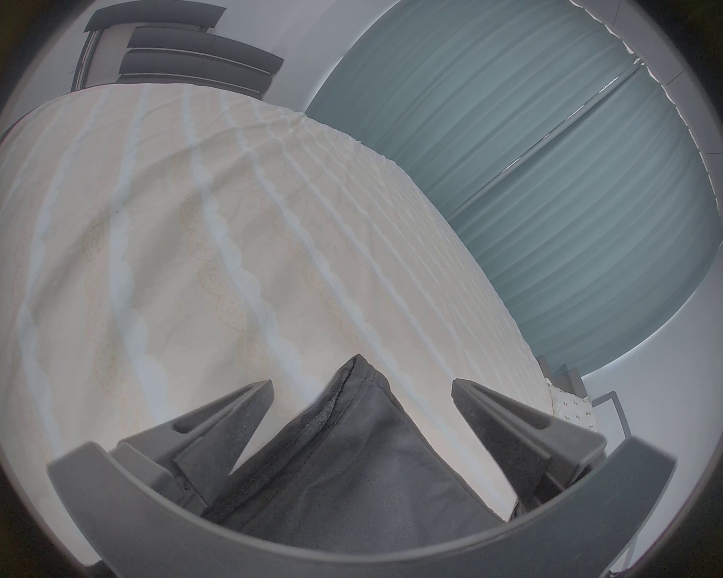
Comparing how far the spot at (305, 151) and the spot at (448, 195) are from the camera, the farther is the spot at (448, 195).
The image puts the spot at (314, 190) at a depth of 25.0 centimeters.
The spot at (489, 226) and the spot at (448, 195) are 33.8 centimeters apart.
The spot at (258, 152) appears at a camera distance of 21.3 centimeters.
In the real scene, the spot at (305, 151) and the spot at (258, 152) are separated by 12.8 centimeters, point to point.
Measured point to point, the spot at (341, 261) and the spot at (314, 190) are 12.4 centimeters apart.
